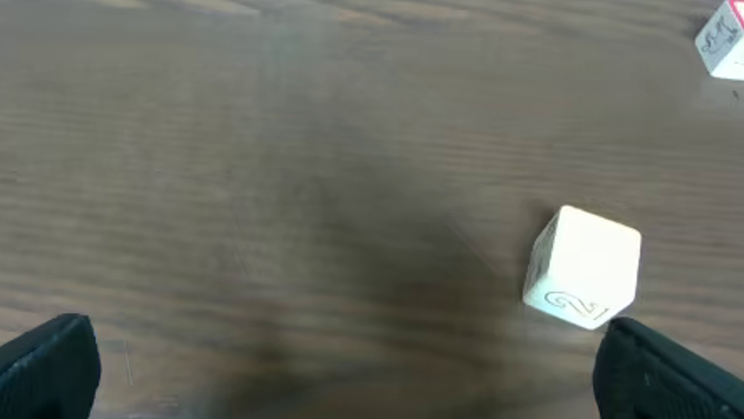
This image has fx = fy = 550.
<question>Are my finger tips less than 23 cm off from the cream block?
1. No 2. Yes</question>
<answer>2.</answer>
